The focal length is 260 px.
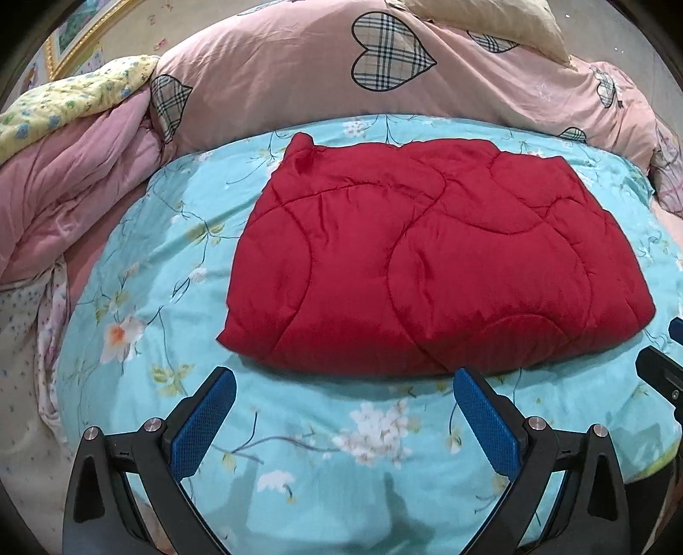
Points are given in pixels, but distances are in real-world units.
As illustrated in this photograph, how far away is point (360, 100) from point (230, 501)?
719mm

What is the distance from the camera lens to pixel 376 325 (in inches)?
7.69

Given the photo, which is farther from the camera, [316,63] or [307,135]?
[316,63]

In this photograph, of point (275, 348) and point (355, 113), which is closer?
point (275, 348)

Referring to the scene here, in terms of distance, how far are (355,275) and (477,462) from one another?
206 mm

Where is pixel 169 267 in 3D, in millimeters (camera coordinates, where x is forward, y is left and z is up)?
(366, 280, 32)

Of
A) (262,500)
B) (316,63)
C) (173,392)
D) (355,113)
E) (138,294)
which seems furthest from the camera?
(355,113)

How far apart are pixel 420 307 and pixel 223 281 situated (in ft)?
0.848

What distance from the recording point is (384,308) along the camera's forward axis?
0.199m

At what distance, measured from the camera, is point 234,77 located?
43.7cm

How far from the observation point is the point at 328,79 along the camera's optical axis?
1.505ft

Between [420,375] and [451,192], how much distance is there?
0.615 feet

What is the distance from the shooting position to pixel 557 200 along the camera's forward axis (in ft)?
0.761

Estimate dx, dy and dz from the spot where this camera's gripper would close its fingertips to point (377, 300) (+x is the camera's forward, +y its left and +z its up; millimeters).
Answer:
(71, -26, 25)

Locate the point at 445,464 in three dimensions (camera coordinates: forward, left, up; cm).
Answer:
(18.8, -9.1, -15.8)

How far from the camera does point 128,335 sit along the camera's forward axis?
0.288 m

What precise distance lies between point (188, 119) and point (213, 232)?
0.400m

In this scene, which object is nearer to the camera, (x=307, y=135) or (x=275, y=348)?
(x=275, y=348)

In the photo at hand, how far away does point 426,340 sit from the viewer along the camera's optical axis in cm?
19.2

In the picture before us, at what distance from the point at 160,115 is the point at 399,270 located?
0.731 m

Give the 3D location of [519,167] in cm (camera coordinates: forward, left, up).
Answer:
(27.0, -23.2, 15.9)

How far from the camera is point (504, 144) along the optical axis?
470 mm

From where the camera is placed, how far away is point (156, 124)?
1.602ft

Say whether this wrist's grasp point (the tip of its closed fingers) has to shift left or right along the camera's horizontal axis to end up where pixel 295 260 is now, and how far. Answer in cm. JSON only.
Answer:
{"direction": "left", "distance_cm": 4.1}

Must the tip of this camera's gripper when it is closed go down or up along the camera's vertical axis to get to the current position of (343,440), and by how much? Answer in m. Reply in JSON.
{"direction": "down", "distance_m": 0.100}

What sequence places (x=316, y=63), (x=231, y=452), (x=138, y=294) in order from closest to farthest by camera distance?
(x=231, y=452) < (x=138, y=294) < (x=316, y=63)

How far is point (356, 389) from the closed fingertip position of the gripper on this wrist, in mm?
124
